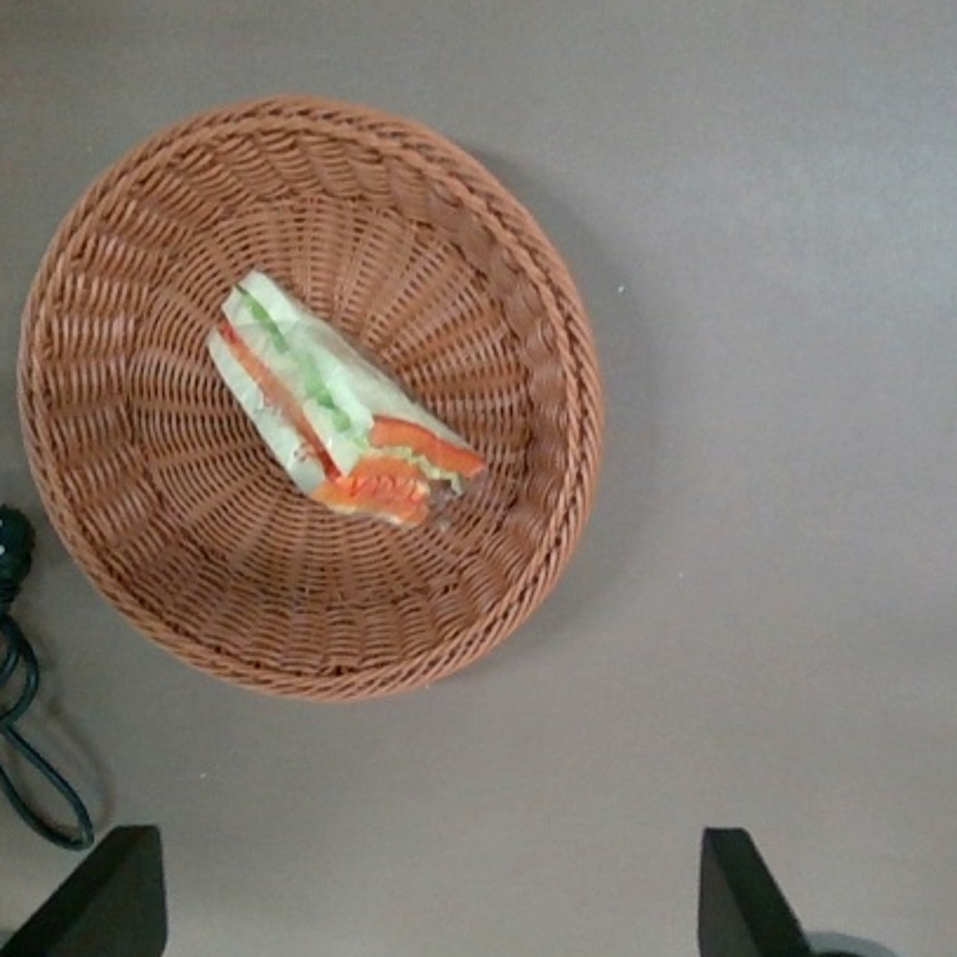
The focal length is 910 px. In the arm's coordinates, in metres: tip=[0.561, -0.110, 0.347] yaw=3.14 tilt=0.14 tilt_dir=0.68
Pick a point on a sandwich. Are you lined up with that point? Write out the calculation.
Sandwich: at (337, 415)
Spot straight below the gripper: (542, 501)
Offset right in the picture ≈ -0.081 m
Offset up in the picture ≈ 0.051 m
Picture right, in the arm's axes = (cos(yaw), sin(yaw)) = (cos(3.14), sin(3.14)) = (-1.000, 0.002)
Picture up, in the arm's axes = (-sin(yaw), cos(yaw)) = (-0.002, -1.000)
Move = offset right * picture right + offset up * picture up = -0.081 * (-1.000, 0.002) + 0.051 * (-0.002, -1.000) = (0.081, -0.051) m
New position = tip + move = (0.561, -0.110) + (0.081, -0.051) = (0.642, -0.161) m
Distance to move = sqrt(0.081^2 + (-0.051)^2) = 0.096 m
Lined up (within 0.02 m)? 0.096 >= 0.02, so no
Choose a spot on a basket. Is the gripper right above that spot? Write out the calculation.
Basket: at (128, 537)
Spot straight below the gripper: (542, 501)
Offset right in the picture ≈ -0.225 m
Offset up in the picture ≈ -0.022 m
Picture right, in the arm's axes = (cos(yaw), sin(yaw)) = (cos(3.14), sin(3.14)) = (-1.000, 0.002)
Picture up, in the arm's axes = (-sin(yaw), cos(yaw)) = (-0.002, -1.000)
Move = offset right * picture right + offset up * picture up = -0.225 * (-1.000, 0.002) + (-0.022) * (-0.002, -1.000) = (0.225, 0.022) m
New position = tip + move = (0.561, -0.110) + (0.225, 0.022) = (0.786, -0.088) m
Distance to move = sqrt(0.225^2 + 0.022^2) = 0.226 m
Lined up (within 0.02 m)? 0.226 >= 0.02, so no
